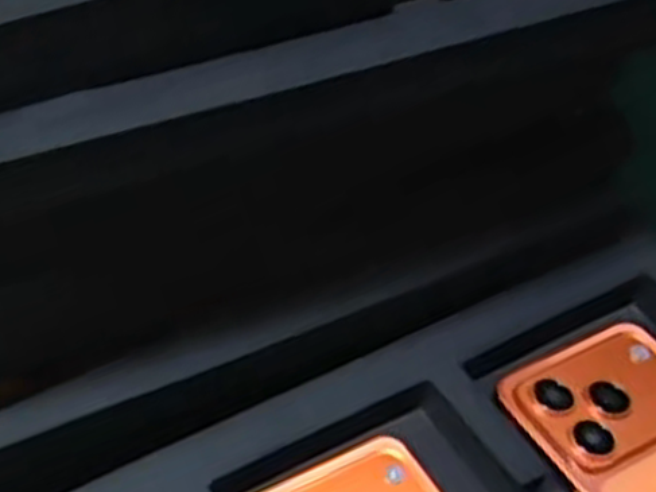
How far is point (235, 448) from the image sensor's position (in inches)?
14.34

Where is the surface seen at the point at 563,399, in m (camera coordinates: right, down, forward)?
(0.086, 0.058, 0.405)

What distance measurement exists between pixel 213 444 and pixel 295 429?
3.4 centimetres

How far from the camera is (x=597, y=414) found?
0.405 m

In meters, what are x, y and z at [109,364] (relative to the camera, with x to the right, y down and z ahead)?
(-0.091, 0.050, 0.375)

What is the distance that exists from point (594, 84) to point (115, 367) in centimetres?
22.1

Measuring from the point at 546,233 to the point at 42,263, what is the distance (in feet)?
0.703

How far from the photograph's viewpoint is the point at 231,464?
14.13 inches

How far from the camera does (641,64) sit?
65.4cm

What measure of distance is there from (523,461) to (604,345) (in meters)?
0.073

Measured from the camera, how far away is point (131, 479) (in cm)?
35.2

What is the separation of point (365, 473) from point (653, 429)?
4.43 inches

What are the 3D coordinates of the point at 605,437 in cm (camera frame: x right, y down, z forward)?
(9.8, 7.0, 39.6)

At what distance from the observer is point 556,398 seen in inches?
15.93

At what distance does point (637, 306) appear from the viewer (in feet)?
1.485

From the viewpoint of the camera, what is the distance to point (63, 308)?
37.1 centimetres

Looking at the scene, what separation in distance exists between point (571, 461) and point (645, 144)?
36.5 cm

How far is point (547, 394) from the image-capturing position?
1.329ft
